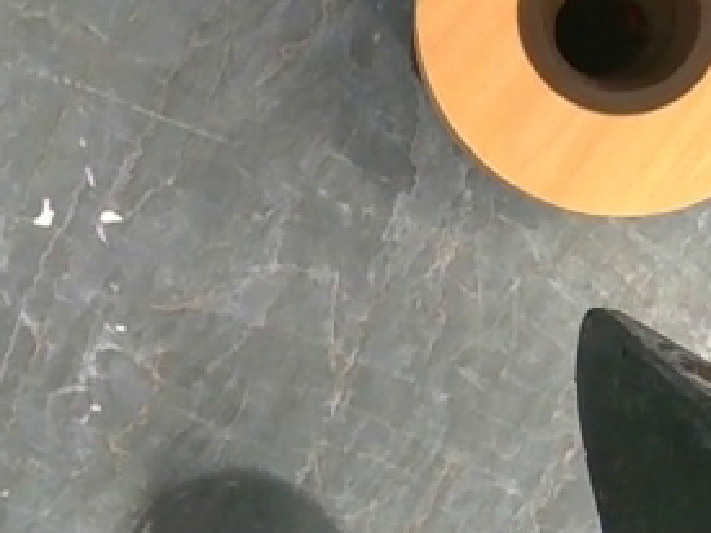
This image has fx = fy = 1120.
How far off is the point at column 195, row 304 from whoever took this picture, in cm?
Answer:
42.3
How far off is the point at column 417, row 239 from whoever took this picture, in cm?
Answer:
42.7
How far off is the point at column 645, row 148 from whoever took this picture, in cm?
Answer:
33.4
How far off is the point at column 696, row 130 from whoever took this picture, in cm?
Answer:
33.5
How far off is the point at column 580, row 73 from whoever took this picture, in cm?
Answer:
35.0
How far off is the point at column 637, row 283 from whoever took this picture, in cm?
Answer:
43.1
